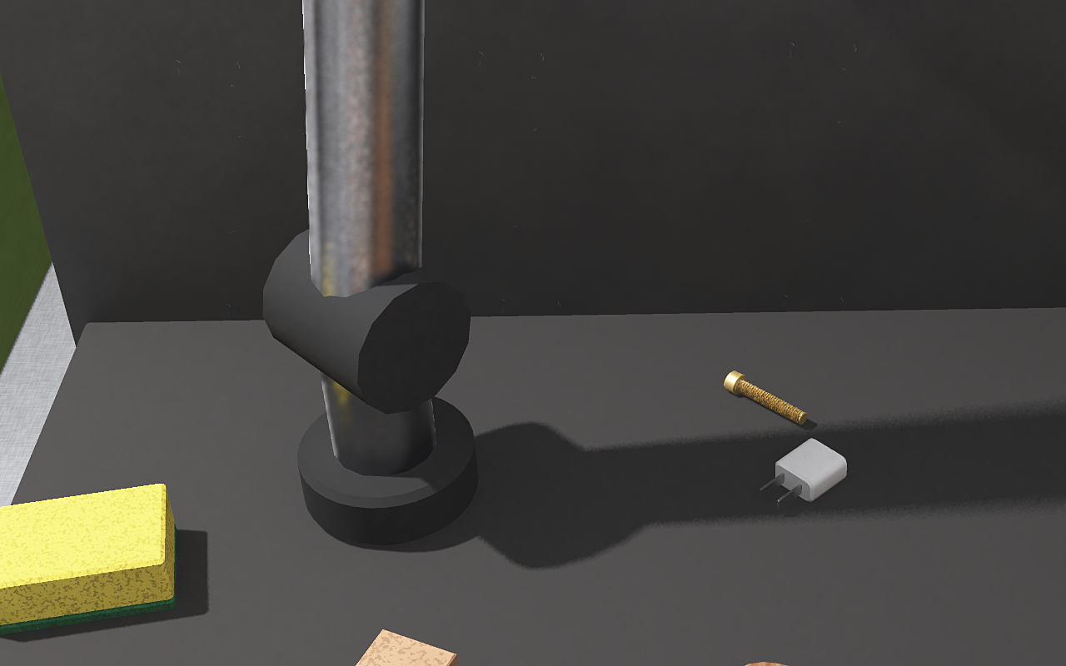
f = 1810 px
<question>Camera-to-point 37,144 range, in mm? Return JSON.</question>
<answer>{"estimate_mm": 1079}</answer>
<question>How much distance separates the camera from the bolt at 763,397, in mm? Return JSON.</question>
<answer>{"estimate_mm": 1047}</answer>
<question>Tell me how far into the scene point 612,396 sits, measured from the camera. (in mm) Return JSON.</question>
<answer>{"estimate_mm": 1069}</answer>
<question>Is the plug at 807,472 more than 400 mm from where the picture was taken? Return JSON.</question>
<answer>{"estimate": true}</answer>
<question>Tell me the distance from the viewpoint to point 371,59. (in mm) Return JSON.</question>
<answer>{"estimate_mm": 836}</answer>
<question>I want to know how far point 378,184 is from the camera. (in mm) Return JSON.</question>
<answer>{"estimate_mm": 872}</answer>
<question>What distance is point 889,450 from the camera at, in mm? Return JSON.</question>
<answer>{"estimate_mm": 1016}</answer>
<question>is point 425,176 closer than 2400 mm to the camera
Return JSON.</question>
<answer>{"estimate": true}</answer>
